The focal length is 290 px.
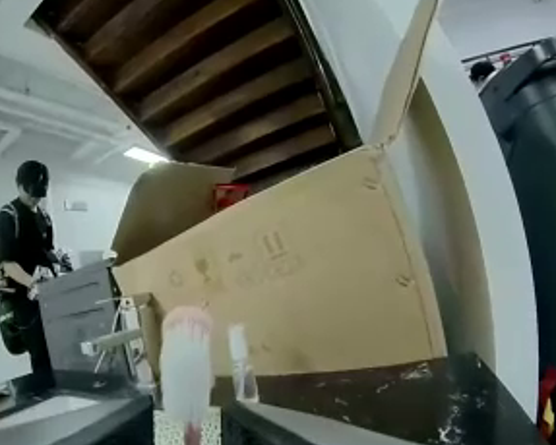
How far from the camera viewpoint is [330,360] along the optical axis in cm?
38.9

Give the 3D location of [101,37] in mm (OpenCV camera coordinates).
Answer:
(-952, -1148, 1403)

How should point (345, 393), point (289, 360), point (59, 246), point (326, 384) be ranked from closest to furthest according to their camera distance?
1. point (345, 393)
2. point (326, 384)
3. point (289, 360)
4. point (59, 246)

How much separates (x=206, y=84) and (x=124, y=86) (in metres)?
0.516

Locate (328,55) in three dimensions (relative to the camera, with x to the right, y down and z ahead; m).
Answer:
(0.385, -1.138, 1.974)

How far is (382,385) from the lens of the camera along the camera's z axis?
1.044 ft

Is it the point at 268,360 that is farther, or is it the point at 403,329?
the point at 268,360

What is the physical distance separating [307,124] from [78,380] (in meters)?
1.984

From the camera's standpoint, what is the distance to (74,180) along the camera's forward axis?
248.6 cm

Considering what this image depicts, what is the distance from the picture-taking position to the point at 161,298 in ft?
1.525

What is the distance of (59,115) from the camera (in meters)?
1.852

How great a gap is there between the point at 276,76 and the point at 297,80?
0.442 ft

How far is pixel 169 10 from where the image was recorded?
139.1 centimetres

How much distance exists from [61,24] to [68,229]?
1828mm

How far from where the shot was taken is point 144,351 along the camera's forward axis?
1.383ft

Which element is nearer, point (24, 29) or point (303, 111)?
point (24, 29)

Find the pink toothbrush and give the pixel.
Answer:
[186, 364]

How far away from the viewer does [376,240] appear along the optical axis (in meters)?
0.360
